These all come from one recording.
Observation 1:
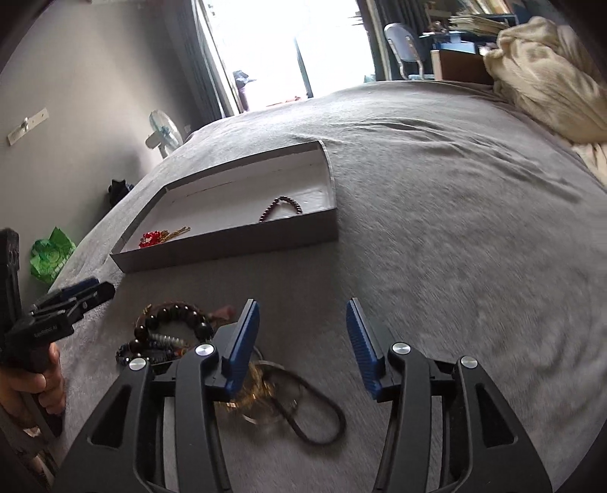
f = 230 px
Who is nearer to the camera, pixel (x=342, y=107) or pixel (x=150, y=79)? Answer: pixel (x=342, y=107)
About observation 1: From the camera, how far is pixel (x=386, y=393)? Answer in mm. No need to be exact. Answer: roughly 61 mm
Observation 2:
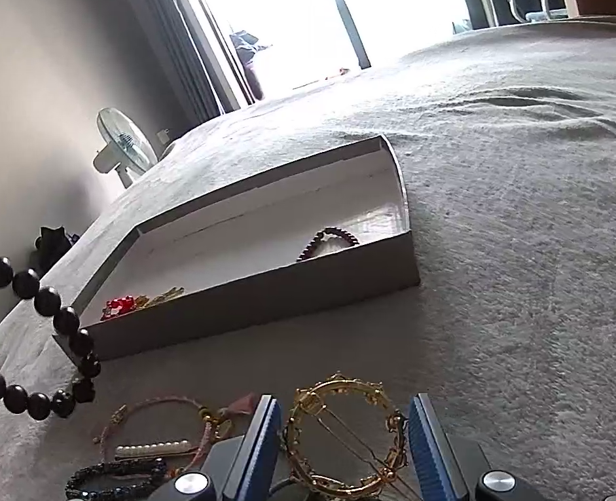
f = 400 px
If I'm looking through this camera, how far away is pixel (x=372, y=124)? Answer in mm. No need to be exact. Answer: roughly 540 mm
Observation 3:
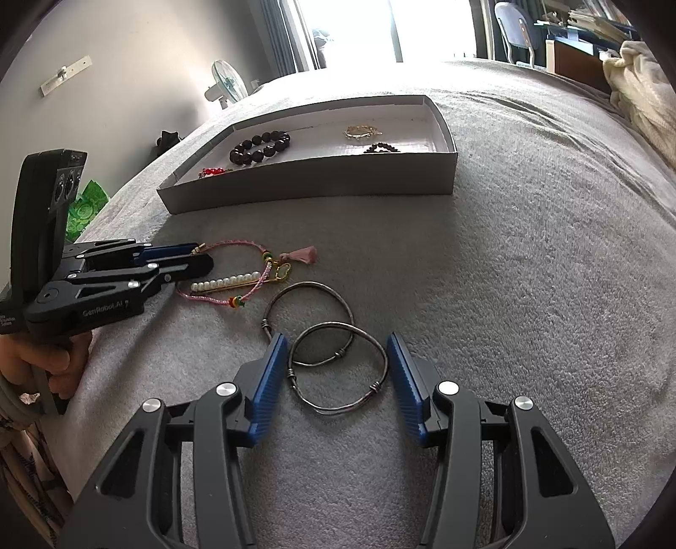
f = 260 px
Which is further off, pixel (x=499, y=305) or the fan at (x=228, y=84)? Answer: the fan at (x=228, y=84)
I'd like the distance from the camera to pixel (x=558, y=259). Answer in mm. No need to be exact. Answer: roughly 117 mm
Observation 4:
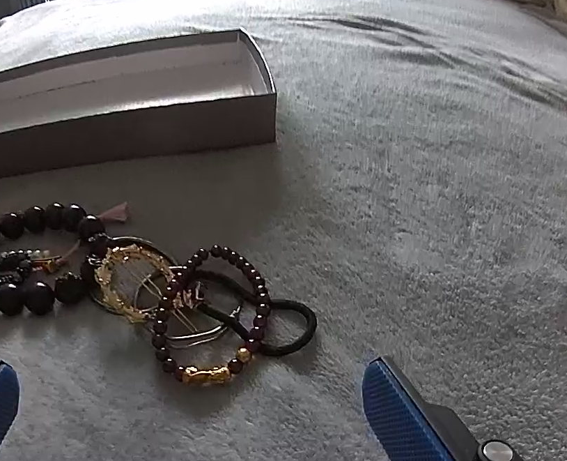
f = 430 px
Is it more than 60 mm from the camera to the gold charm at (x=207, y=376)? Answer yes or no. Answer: yes
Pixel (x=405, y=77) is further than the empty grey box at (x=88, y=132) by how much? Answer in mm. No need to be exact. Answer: roughly 128 mm
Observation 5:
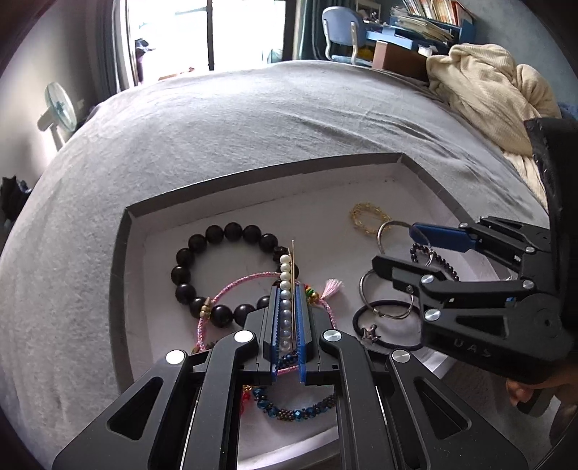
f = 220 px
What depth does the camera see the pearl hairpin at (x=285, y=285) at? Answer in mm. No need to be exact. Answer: roughly 121 mm
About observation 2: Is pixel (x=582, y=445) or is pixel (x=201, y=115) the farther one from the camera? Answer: pixel (x=201, y=115)
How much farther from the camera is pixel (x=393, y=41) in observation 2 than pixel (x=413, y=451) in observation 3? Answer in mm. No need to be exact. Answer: 2334 mm
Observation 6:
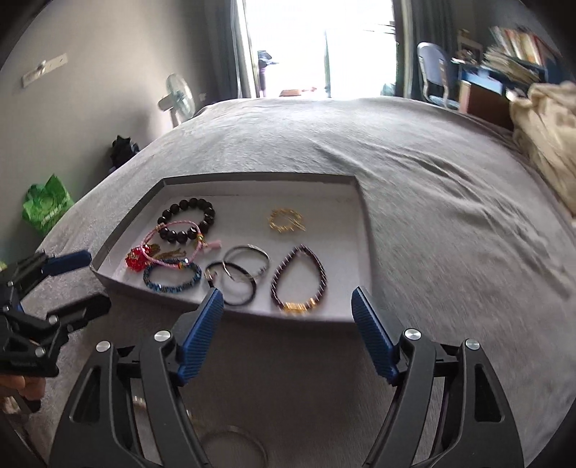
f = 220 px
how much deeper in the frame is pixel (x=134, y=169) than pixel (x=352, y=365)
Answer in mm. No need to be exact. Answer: roughly 306 mm
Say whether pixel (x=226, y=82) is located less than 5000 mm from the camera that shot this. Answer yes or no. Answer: yes
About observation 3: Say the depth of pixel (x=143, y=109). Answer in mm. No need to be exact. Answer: roughly 1004 mm
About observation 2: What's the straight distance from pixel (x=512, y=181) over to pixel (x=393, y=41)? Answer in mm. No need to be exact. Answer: roughly 2571 mm
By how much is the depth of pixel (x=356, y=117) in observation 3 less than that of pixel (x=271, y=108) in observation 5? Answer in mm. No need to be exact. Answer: 56 mm
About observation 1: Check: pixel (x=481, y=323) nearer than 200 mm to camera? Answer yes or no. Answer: yes
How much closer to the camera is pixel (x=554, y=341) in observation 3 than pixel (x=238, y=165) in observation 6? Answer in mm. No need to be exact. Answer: 292 mm
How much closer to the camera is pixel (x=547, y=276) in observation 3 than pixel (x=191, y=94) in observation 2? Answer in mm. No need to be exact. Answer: 2331 mm
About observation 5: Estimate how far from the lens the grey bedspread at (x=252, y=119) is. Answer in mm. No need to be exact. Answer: roughly 321 mm
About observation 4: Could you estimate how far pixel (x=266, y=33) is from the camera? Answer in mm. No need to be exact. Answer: roughly 504 mm
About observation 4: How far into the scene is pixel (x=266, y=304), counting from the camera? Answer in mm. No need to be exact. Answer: roughly 172 mm
